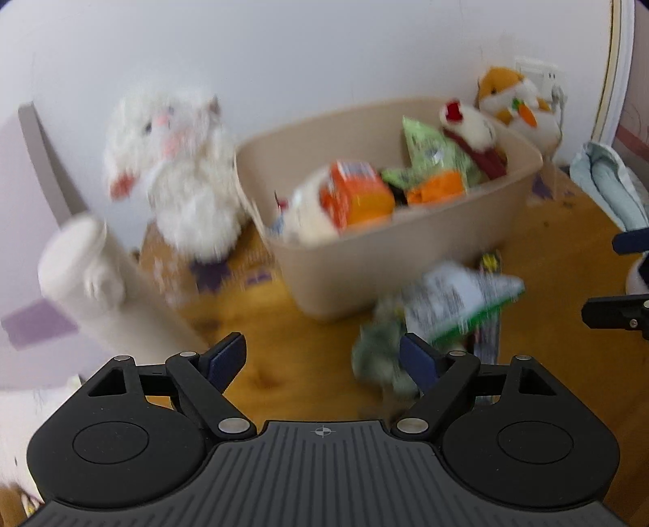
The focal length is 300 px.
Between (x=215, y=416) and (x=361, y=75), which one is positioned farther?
(x=361, y=75)

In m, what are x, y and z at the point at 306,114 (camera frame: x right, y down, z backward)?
(-0.025, -0.216, -0.376)

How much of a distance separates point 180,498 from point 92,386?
53 millimetres

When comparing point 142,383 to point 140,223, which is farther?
point 140,223

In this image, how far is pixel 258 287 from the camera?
0.317 metres

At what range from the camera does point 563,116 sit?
0.435 m

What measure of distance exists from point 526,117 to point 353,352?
16.18 inches

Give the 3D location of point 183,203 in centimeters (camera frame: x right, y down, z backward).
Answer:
(-13.9, -6.8, -27.4)

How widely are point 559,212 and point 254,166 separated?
0.416 m

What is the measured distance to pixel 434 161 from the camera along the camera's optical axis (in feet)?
0.956

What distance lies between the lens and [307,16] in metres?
0.272

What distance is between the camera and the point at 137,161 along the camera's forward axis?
0.841 ft

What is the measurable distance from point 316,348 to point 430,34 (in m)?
0.436

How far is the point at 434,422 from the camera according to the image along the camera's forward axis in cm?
6.3

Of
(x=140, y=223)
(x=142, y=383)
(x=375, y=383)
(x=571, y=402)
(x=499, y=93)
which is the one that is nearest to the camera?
(x=571, y=402)

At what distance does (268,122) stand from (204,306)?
252mm

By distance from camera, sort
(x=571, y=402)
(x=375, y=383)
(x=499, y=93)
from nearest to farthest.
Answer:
(x=571, y=402)
(x=375, y=383)
(x=499, y=93)

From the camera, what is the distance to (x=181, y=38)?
0.250 metres

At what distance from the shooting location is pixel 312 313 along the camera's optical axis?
273 millimetres

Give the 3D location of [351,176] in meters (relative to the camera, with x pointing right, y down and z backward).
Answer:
(0.020, -0.071, -0.218)

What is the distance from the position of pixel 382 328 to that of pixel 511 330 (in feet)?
0.443

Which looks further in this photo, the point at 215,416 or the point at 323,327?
the point at 323,327

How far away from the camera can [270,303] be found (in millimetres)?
302
